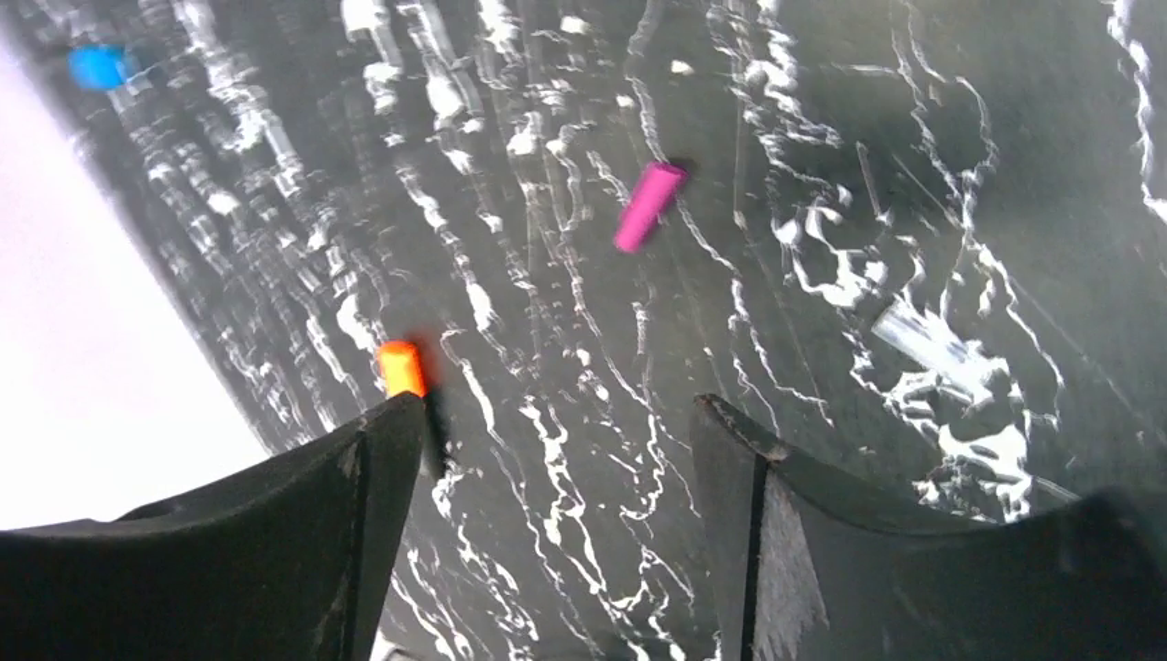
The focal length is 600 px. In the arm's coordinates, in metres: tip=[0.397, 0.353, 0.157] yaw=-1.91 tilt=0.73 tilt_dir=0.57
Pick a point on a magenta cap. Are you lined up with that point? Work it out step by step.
Magenta cap: at (662, 178)
Where the gripper would land if it went straight down: (741, 267)
Error right in the image ≈ -0.031 m
Error up in the image ≈ 0.035 m
Image right, in the arm's axes = (cos(yaw), sin(yaw)) = (cos(-1.91), sin(-1.91)) = (-0.333, -0.943)
Image up, in the arm's axes = (-sin(yaw), cos(yaw)) = (0.943, -0.333)
Move = error right · image right + error up · image up = -0.031 · (-0.333, -0.943) + 0.035 · (0.943, -0.333) = (0.043, 0.018) m
Goal = tip + move = (0.397, 0.353) + (0.043, 0.018) = (0.440, 0.371) m
Length of the move = √(0.043² + 0.018²) = 0.047 m
Lined up (within 0.02 m)? 0.047 ≥ 0.02, so no
